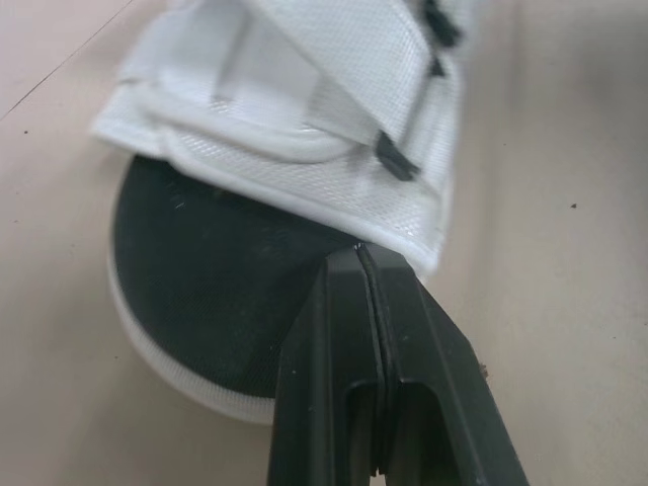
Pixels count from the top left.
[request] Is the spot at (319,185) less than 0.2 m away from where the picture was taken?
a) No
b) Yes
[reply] b
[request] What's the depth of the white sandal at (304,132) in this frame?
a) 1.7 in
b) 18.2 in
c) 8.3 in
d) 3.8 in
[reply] d
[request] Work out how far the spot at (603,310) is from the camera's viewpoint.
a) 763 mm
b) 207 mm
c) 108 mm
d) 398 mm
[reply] c
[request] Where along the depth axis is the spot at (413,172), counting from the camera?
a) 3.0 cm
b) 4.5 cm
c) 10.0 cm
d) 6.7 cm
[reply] c
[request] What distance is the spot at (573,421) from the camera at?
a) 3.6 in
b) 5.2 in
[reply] a
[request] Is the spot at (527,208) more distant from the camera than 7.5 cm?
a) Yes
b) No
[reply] a
